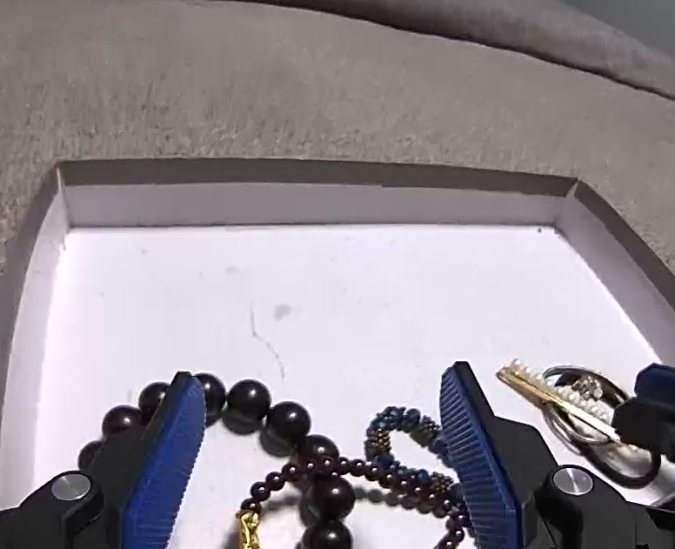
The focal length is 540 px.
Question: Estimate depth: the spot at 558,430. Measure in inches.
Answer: 7.9in.

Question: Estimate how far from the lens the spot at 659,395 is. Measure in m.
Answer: 0.179m.

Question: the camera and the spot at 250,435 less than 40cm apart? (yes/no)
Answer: Yes.

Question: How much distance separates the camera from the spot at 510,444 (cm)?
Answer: 8.9cm.

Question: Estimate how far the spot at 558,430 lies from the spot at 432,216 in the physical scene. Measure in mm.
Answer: 135mm.

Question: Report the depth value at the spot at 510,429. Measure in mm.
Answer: 93mm.

